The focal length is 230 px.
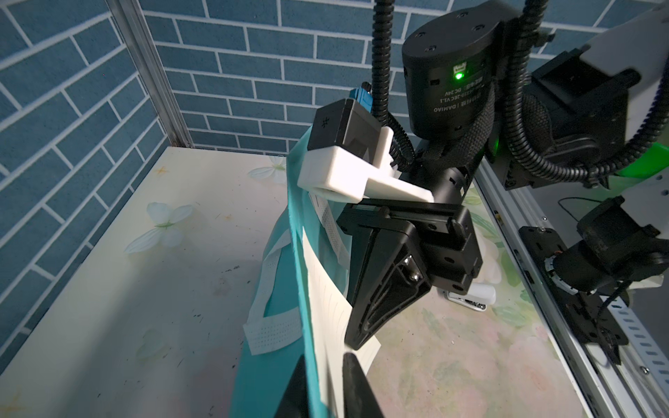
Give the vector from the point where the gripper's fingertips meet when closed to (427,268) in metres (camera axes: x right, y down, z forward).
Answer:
(0.074, -0.020, 0.077)

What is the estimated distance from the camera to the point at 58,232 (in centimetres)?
32.9

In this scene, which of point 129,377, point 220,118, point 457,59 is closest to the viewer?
point 457,59

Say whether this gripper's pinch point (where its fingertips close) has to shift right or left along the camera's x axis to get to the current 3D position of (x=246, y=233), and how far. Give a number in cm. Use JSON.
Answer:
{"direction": "left", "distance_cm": 13.8}

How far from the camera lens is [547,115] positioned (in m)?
0.157

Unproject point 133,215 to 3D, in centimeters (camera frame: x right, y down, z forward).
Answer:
(-33.6, -1.5, 40.6)

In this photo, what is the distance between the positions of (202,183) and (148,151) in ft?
0.469

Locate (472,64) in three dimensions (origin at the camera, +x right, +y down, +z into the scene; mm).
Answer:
(81, -84, 131)

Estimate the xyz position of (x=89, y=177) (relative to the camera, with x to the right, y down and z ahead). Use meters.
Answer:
(-0.377, -0.071, 0.370)

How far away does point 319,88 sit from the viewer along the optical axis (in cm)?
48.2

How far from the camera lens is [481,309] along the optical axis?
13.92 inches

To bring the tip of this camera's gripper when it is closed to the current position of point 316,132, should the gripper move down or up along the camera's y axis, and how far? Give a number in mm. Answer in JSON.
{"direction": "up", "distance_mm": 96}

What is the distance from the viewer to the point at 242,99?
497mm

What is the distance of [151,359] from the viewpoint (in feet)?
0.943

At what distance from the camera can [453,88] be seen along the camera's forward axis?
14.1 cm

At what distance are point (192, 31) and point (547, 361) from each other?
2.452ft

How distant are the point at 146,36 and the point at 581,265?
0.815 metres

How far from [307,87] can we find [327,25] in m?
0.103

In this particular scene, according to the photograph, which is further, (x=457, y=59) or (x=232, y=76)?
(x=232, y=76)

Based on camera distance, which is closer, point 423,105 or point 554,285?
point 423,105

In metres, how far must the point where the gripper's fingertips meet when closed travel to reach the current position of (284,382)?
0.069

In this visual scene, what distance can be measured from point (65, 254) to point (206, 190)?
0.697 ft

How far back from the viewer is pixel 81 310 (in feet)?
1.026

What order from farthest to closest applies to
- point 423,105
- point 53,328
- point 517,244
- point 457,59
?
point 517,244 → point 53,328 → point 423,105 → point 457,59

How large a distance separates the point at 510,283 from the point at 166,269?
550 mm

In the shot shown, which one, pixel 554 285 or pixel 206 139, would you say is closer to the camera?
pixel 554 285

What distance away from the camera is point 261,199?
1.470ft
